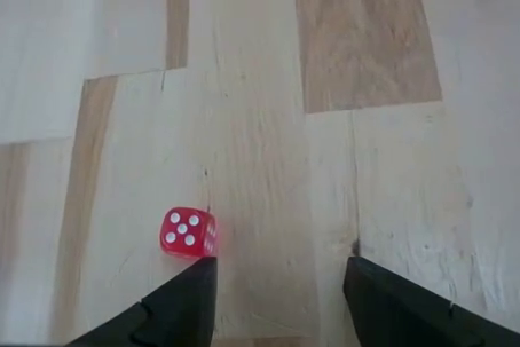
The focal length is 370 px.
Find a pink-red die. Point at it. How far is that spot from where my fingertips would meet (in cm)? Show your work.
Where the fingertips would meet: pixel (284, 271), depth ≈ 10.9 cm
Pink-red die: pixel (187, 235), depth ≈ 10.9 cm
Ahead = object depth − fingertip depth = 10.9 − 10.9 = 0.0 cm
Right of the fingertips ≈ -2.8 cm
Down from the fingertips ≈ -1.0 cm
Distance = √(ahead² + right² + down²) = √(0.0² + (-2.8)² + (-1.0)²) = 3.0 cm
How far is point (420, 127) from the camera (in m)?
0.116
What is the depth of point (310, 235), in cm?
11.1
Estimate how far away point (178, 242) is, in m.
0.109
